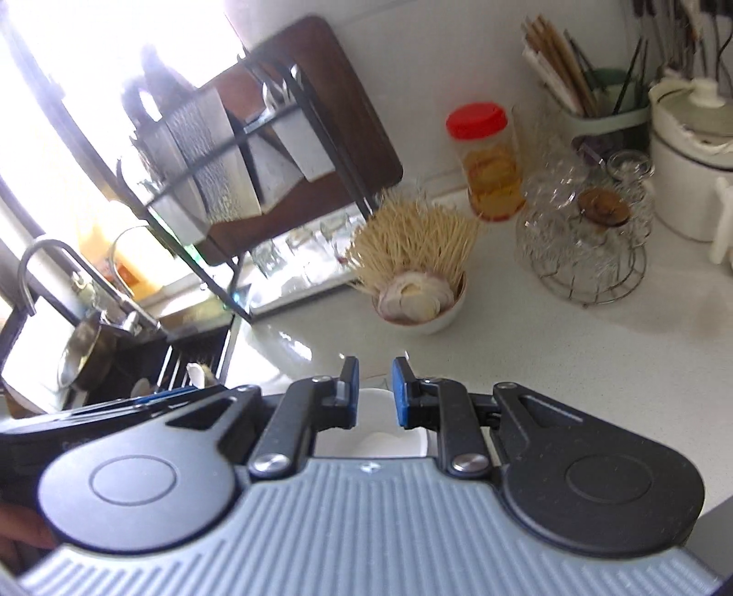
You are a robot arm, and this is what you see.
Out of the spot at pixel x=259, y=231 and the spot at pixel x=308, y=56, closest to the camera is the spot at pixel x=308, y=56.
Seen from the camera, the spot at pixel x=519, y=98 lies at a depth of 453 millimetres.
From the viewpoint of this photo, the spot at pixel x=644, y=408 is 246 millimetres away.
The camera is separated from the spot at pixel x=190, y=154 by 368 millimetres.
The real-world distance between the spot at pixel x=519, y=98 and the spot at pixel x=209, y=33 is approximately 516 millimetres.
